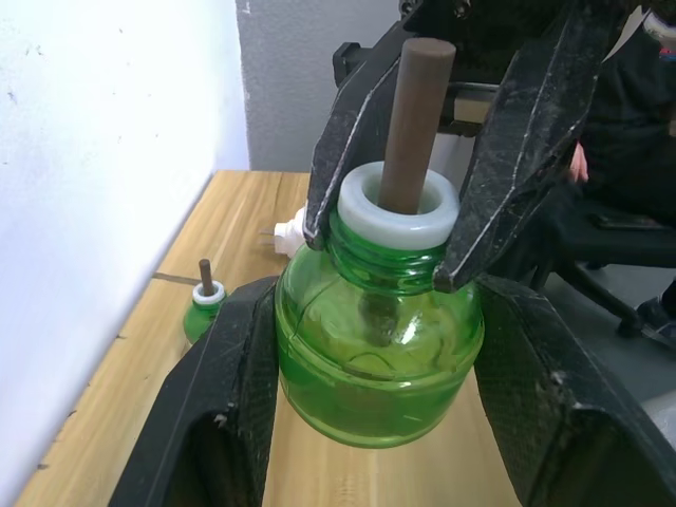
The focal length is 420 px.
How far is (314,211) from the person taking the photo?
0.082 metres

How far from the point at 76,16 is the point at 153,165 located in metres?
0.141

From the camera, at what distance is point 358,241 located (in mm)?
66

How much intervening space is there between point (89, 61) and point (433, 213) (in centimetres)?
31.3

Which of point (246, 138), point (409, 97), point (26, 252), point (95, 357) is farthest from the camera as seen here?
point (246, 138)

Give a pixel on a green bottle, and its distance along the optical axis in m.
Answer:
(379,348), 0.071 m

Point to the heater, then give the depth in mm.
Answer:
(289,235), 388 mm

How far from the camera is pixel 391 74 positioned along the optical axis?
9.2cm

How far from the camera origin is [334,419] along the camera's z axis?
8.0cm

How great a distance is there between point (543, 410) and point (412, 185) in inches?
1.54

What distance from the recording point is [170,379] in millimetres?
63

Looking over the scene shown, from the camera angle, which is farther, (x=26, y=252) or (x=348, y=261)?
(x=26, y=252)

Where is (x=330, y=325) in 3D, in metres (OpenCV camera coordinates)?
(-0.001, 0.013, 0.073)

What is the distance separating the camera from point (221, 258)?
0.406 metres

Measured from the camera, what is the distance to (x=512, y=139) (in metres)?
0.071

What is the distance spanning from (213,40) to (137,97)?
25.4 centimetres

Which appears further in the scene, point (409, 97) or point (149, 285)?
point (149, 285)

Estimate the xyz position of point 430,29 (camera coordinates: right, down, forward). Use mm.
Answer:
(23, -55, 102)

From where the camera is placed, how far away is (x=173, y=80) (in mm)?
429
